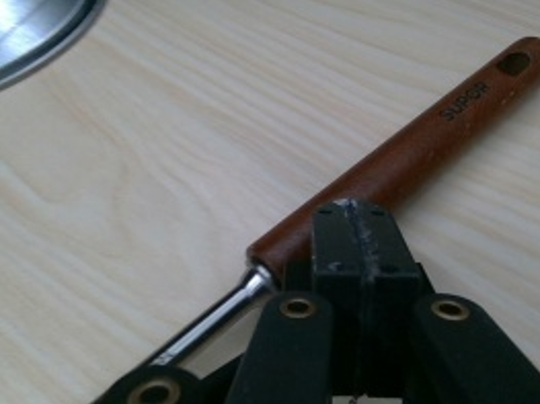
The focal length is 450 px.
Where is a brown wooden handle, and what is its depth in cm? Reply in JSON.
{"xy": [393, 171], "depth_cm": 11.6}
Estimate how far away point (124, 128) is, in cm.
15.3
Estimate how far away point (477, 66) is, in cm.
16.4
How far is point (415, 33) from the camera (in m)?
0.176
